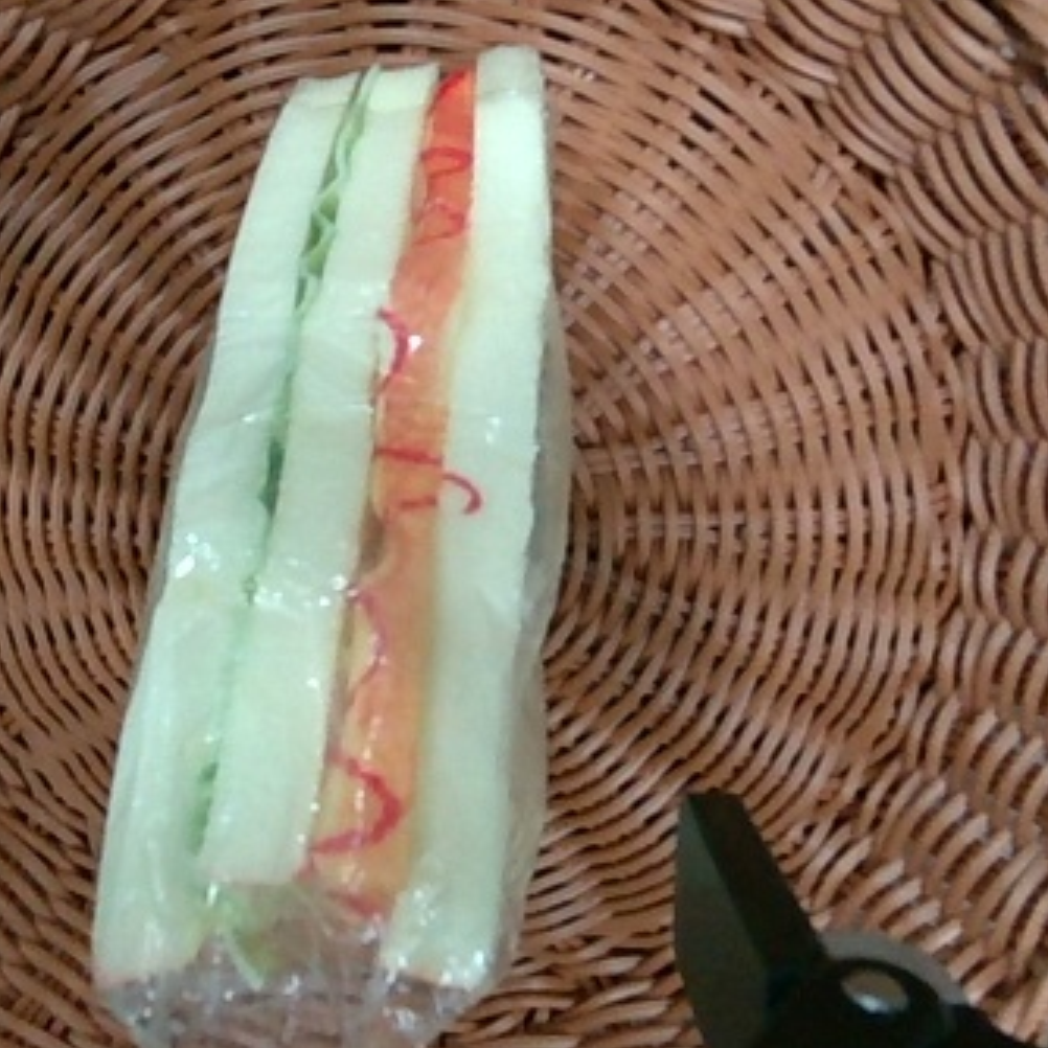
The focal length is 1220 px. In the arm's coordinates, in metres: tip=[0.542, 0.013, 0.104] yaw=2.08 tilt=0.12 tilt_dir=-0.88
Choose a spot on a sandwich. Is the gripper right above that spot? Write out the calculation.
Sandwich: pixel (349, 594)
Where the gripper would land: (329, 810)
Gap right in the image ≈ 0.003 m
Gap up in the image ≈ 0.030 m
Image right, in the arm's axes = (cos(yaw), sin(yaw)) = (cos(2.08), sin(2.08)) = (-0.487, 0.873)
Image up, in the arm's axes = (-sin(yaw), cos(yaw)) = (-0.873, -0.487)
Move = gap right × image right + gap up × image up = 0.003 × (-0.487, 0.873) + 0.030 × (-0.873, -0.487) = (-0.028, -0.012) m
Goal = tip + move = (0.542, 0.013) + (-0.028, -0.012) = (0.514, 0.001) m
Length of the move = √((-0.028)² + (-0.012)²) = 0.030 m
Lined up (within 0.02 m)? 0.030 ≥ 0.02, so no
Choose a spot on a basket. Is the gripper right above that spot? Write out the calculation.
Basket: pixel (917, 277)
Where the gripper would land: (329, 810)
Gap right in the image ≈ 0.097 m
Gap up in the image ≈ 0.065 m
Image right, in the arm's axes = (cos(yaw), sin(yaw)) = (cos(2.08), sin(2.08)) = (-0.487, 0.873)
Image up, in the arm's axes = (-sin(yaw), cos(yaw)) = (-0.873, -0.487)
Move = gap right × image right + gap up × image up = 0.097 × (-0.487, 0.873) + 0.065 × (-0.873, -0.487) = (-0.104, 0.053) m
Goal = tip + move = (0.542, 0.013) + (-0.104, 0.053) = (0.438, 0.066) m
Length of the move = √((-0.104)² + 0.053²) = 0.117 m
Lined up (within 0.02 m)? 0.117 ≥ 0.02, so no
